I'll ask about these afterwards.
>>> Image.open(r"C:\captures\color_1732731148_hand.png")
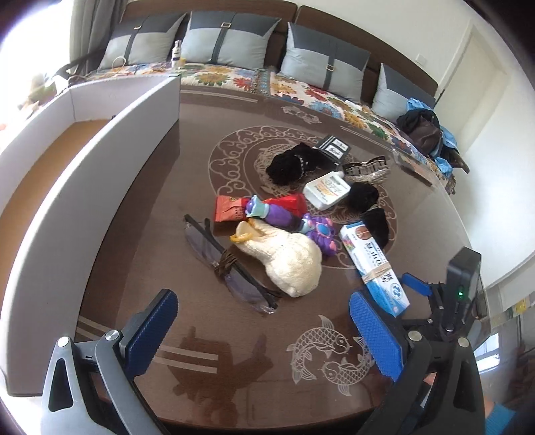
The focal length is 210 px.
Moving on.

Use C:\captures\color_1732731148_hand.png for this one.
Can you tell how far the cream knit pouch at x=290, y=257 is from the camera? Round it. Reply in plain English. I'd say 19 centimeters.
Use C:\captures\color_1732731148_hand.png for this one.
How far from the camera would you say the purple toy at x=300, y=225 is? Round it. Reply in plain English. It's about 24 centimeters away.
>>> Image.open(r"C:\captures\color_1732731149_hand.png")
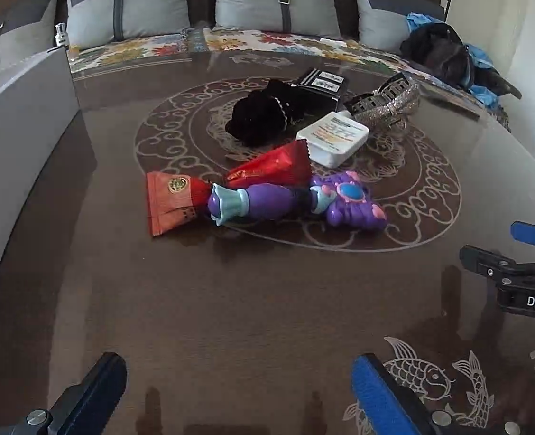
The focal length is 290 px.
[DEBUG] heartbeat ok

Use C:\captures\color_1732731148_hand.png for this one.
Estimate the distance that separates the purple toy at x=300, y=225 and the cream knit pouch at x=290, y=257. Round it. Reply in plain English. roughly 6 centimeters
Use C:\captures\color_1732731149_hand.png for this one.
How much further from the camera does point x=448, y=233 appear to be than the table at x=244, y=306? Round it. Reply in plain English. Roughly 7 centimeters farther from the camera.
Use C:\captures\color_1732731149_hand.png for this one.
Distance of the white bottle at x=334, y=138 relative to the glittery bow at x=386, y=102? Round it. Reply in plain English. About 10 centimeters, straight-line.
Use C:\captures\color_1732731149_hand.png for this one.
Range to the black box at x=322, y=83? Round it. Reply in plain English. 33 centimeters from the camera.
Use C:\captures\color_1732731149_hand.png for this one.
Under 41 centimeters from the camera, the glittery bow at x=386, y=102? Yes.
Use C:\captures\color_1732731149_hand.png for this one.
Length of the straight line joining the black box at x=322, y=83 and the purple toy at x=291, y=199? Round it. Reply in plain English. Just about 22 centimeters.
